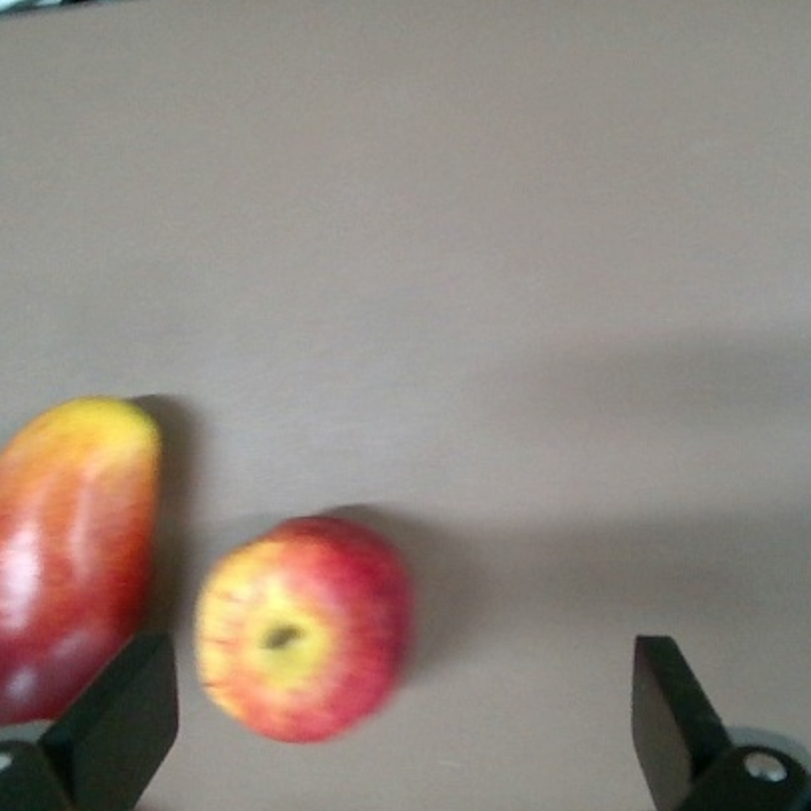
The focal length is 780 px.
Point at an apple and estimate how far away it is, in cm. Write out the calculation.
Position in the image: (301, 645)
Opposite edges: (195, 629), (411, 629)
Size in pixels = 411 − 195 = 216 px
True size ≈ 6.7 cm
Distance from the camera = focal length × true size ÷ size in pixels = 780 × 6.7 ÷ 216 = 24.2 cm
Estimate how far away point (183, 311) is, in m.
0.309
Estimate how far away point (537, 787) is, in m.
0.286
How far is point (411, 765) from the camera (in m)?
0.291
